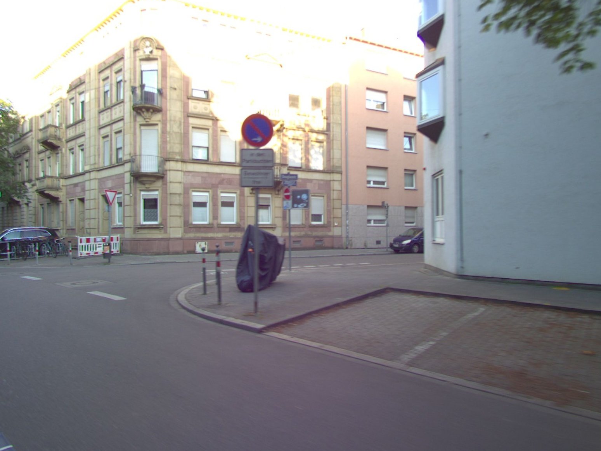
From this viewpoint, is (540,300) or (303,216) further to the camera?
(303,216)

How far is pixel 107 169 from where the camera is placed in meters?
22.8

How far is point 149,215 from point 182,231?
1.95 metres

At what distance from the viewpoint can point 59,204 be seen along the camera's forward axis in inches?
1079

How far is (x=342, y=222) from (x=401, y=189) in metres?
5.80

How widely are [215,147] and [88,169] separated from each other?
29.7ft

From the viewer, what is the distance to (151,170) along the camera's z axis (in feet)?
68.4

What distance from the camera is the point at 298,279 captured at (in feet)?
36.5

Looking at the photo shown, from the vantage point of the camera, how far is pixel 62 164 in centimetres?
2718

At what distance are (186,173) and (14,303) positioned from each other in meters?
14.5

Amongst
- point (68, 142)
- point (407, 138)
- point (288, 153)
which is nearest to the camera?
point (288, 153)

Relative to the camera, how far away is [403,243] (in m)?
24.6

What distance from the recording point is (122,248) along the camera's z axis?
21.2 meters

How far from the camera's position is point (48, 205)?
97.5 ft

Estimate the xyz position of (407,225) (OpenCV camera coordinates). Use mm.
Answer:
(8071, 9, 29657)

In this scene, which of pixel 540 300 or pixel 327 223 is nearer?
pixel 540 300

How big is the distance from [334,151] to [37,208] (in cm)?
2488

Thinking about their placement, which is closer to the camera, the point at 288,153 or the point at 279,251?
the point at 279,251

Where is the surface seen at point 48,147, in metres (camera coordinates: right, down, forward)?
(-18.91, -5.67, 28.06)

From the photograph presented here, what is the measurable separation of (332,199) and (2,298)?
66.4 ft

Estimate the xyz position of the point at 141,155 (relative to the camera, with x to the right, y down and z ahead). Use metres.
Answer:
(-8.73, -3.75, 20.86)

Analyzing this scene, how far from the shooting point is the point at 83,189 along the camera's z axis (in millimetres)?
25133

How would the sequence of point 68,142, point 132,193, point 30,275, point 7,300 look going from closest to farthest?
point 7,300, point 30,275, point 132,193, point 68,142
